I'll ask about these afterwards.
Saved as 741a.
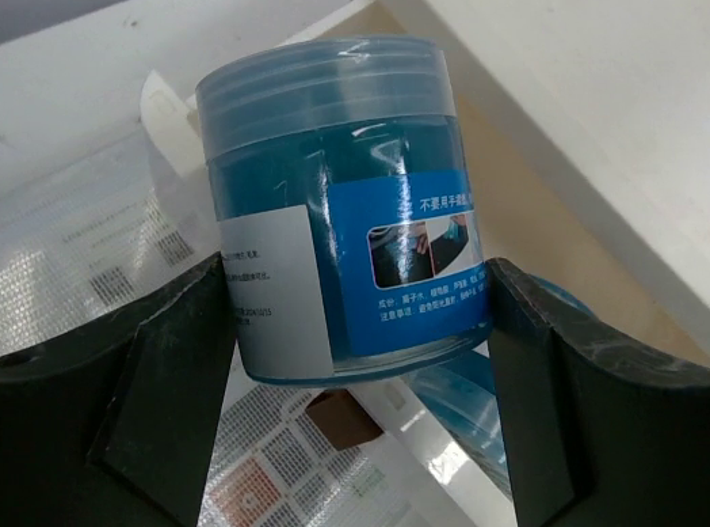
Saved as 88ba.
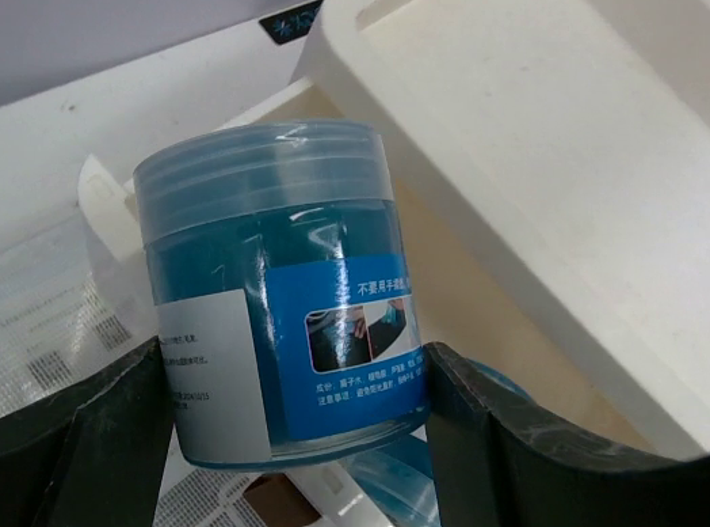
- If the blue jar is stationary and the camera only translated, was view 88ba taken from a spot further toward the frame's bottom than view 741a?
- No.
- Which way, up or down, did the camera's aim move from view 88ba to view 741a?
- Down.
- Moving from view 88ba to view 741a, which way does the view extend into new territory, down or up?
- Down.
